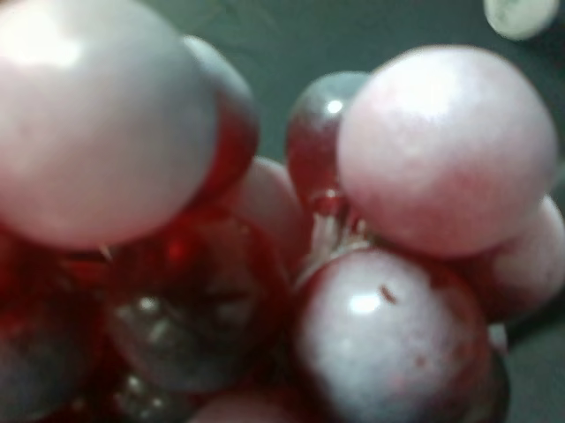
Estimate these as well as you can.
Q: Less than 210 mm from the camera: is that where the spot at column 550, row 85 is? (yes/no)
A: no
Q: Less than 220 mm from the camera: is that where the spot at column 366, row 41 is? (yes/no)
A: no
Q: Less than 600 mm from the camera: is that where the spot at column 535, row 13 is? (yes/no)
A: yes
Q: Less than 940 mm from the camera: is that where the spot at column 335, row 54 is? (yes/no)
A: yes
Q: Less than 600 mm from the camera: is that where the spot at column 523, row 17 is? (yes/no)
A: yes
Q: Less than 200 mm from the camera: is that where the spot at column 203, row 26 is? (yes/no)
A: no
